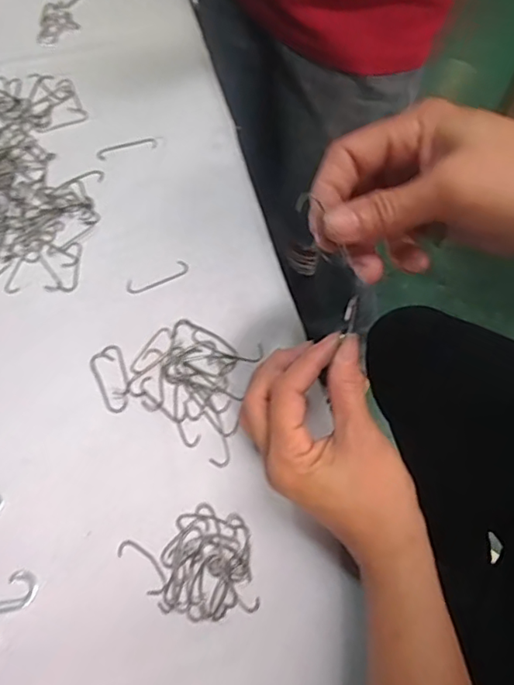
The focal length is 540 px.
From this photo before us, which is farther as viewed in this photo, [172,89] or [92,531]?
[172,89]

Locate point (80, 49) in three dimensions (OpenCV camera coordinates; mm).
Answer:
(-160, -266, 495)

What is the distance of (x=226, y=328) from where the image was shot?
37.8cm

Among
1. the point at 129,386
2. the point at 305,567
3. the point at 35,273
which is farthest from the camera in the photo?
the point at 35,273

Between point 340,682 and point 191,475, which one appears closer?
point 340,682

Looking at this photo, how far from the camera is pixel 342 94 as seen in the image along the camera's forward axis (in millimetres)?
590

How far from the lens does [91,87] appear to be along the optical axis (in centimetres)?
47.4

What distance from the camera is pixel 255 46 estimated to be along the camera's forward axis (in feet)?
2.186

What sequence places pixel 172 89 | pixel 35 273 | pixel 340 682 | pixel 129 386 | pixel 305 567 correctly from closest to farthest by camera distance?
pixel 340 682 < pixel 305 567 < pixel 129 386 < pixel 35 273 < pixel 172 89

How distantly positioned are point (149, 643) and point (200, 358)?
0.169 meters

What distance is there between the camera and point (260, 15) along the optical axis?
1.919 feet

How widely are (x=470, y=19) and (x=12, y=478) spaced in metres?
1.760

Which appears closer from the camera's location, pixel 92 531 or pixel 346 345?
pixel 346 345

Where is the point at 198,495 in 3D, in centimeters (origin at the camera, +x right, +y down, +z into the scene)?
(-3.5, 9.3, 33.2)

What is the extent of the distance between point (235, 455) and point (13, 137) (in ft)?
1.056

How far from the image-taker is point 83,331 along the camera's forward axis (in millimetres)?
379

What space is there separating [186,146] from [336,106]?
235 mm

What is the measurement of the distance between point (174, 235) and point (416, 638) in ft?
0.998

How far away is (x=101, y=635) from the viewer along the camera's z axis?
0.993 ft

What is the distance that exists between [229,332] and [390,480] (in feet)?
0.504

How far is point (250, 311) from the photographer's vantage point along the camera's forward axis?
384mm

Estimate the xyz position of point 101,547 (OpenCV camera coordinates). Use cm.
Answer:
(-9.1, 12.0, 32.2)

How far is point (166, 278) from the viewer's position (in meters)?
0.396
